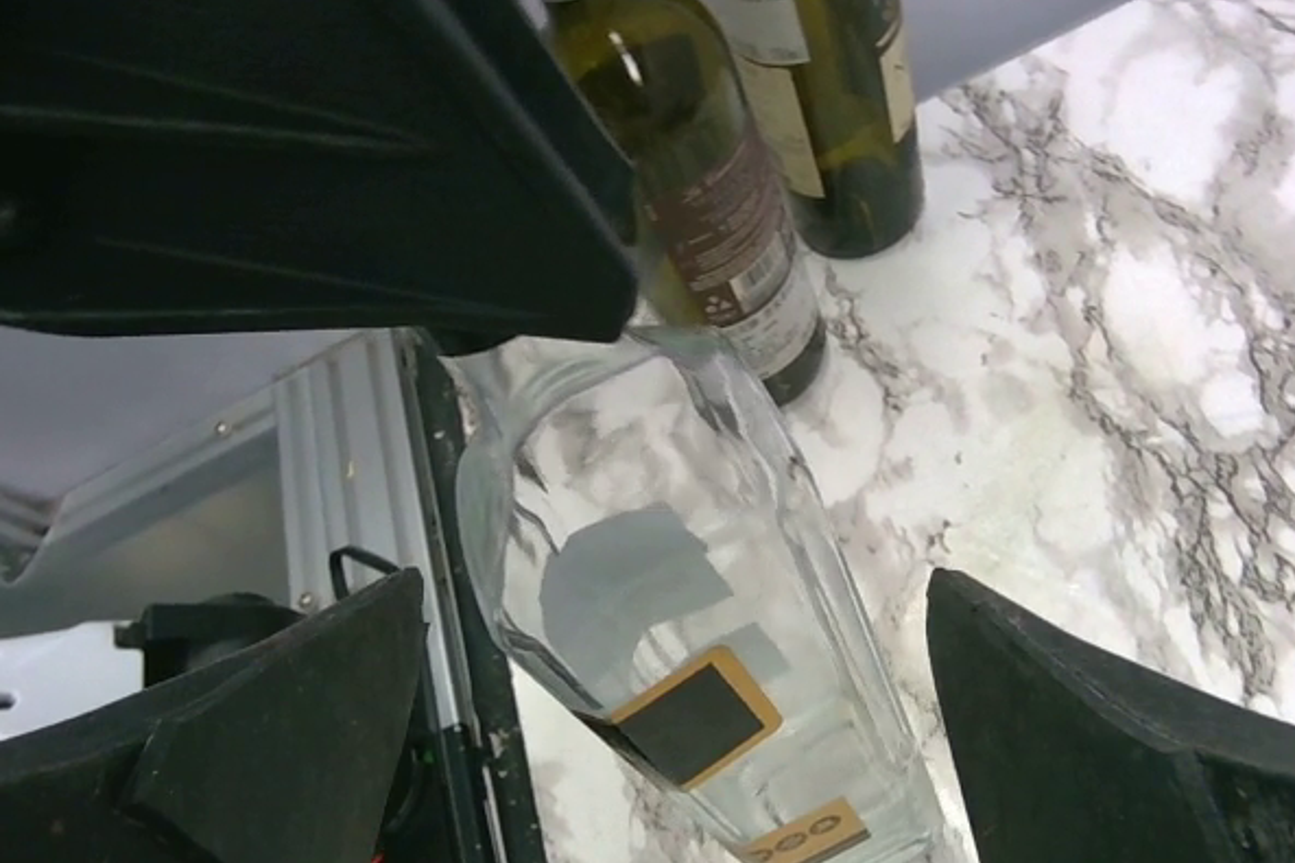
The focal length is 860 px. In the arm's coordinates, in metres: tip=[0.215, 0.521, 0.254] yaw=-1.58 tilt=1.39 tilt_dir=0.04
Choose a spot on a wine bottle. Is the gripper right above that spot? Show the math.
Wine bottle: at (634, 38)
Going straight down, the gripper lands at: (691, 613)
Gap right in the picture ≈ -0.022 m
Gap up in the picture ≈ 0.197 m
Picture right, in the arm's axes = (cos(yaw), sin(yaw)) = (cos(-1.58), sin(-1.58)) = (-0.009, -1.000)
Picture up, in the arm's axes = (-sin(yaw), cos(yaw)) = (1.000, -0.009)
Move = gap right × picture right + gap up × picture up = -0.022 × (-0.009, -1.000) + 0.197 × (1.000, -0.009) = (0.197, 0.020) m
Target = tip + move = (0.215, 0.521) + (0.197, 0.020) = (0.412, 0.541) m
Length of the move = √(0.197² + 0.020²) = 0.198 m
Lined up (within 0.02 m)? 0.198 ≥ 0.02, so no
